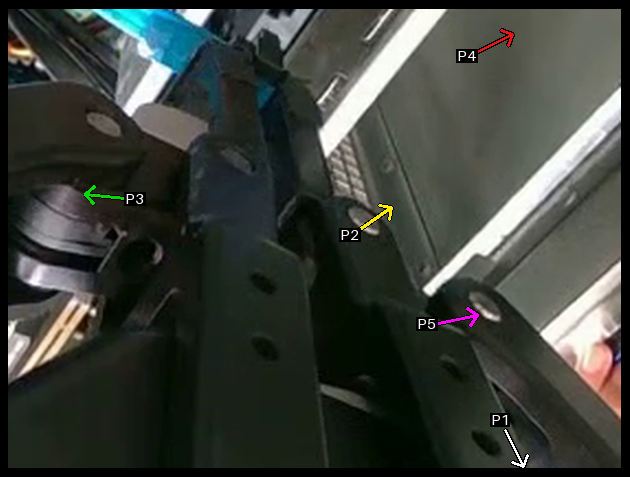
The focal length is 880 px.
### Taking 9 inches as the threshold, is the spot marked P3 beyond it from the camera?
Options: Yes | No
No

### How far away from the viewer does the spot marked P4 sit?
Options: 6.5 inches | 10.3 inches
10.3 inches

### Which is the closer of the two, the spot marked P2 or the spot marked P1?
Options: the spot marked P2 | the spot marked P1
the spot marked P1

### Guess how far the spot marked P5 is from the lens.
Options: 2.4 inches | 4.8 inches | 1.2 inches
4.8 inches

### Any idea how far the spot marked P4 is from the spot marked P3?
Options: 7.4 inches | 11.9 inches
7.4 inches

